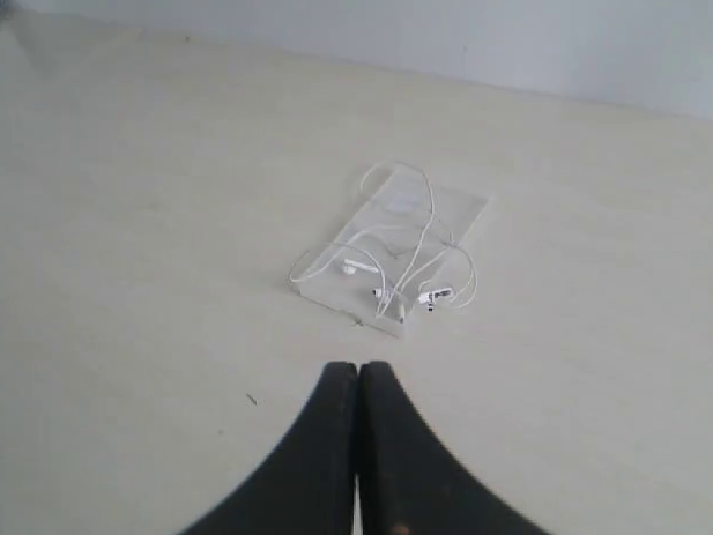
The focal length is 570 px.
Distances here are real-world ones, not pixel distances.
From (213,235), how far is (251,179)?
0.09m

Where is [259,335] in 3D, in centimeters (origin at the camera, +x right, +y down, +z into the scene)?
(-8.4, 5.9, 49.4)

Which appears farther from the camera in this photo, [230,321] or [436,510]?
[230,321]

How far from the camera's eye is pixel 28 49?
0.99m

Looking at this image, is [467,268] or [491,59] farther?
[491,59]

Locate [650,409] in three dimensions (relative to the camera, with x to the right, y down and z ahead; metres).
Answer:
(0.201, 0.097, 0.398)

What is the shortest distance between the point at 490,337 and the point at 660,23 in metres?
0.36

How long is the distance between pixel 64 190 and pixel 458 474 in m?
0.72

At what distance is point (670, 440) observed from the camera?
382 mm

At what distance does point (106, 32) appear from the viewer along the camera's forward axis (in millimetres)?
1000

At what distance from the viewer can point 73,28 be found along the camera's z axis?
1.03 meters

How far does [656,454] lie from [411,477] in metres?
0.36

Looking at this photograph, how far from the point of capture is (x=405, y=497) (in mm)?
72

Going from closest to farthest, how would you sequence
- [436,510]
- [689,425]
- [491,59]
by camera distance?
[436,510] < [689,425] < [491,59]

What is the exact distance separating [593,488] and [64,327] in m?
0.46

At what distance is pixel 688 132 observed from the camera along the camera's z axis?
1.948 ft

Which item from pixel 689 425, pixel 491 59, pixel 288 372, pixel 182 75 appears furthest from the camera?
pixel 182 75

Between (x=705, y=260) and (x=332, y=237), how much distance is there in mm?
326

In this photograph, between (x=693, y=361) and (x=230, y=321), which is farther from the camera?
(x=230, y=321)

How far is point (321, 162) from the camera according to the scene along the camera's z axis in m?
0.65

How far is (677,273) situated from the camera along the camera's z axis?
0.47 meters

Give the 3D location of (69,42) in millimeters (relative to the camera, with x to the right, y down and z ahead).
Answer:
(-501, -395, 990)

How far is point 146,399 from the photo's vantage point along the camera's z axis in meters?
0.47
